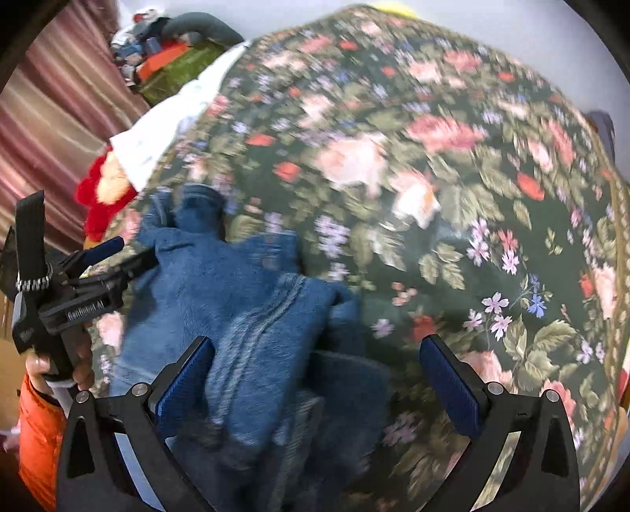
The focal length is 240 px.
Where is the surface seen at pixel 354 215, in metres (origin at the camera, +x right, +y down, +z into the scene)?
(0.024, -0.033, 0.155)

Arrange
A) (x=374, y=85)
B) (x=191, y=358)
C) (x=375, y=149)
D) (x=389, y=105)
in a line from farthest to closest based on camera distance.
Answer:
(x=374, y=85)
(x=389, y=105)
(x=375, y=149)
(x=191, y=358)

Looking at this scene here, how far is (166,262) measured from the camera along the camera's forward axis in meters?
0.15

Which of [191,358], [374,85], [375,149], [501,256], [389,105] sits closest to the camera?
[191,358]

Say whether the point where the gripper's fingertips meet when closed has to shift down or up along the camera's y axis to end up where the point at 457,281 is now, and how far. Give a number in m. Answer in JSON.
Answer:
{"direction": "up", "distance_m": 0.028}

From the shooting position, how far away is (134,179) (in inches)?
14.69

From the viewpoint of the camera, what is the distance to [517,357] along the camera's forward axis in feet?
0.33

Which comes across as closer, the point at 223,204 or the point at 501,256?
the point at 501,256

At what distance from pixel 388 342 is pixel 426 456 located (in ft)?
0.29

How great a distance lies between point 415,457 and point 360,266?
0.449ft

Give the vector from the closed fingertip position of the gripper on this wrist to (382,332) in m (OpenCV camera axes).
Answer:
(0.038, 0.005, 0.011)

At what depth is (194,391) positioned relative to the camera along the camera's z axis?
79 mm

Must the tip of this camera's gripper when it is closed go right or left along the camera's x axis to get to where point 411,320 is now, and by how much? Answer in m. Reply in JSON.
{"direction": "right", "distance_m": 0.055}

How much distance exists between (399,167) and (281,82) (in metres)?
0.30

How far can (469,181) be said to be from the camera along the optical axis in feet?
0.40

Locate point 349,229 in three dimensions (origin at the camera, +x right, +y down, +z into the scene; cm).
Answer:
(2.0, -2.3, 15.7)

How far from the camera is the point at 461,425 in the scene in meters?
0.06

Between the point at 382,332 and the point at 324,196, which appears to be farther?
the point at 324,196

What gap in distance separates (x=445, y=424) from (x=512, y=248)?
11.6 centimetres

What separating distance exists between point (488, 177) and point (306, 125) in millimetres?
206

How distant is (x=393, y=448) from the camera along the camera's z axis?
0.12 meters

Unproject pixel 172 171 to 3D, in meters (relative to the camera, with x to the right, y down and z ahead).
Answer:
(-0.233, -0.150, 0.316)

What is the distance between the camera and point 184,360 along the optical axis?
0.266 feet

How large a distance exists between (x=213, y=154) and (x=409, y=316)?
0.914 ft

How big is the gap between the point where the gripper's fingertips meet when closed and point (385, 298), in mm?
47

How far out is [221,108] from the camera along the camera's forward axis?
324mm

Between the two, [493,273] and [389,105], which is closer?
[493,273]
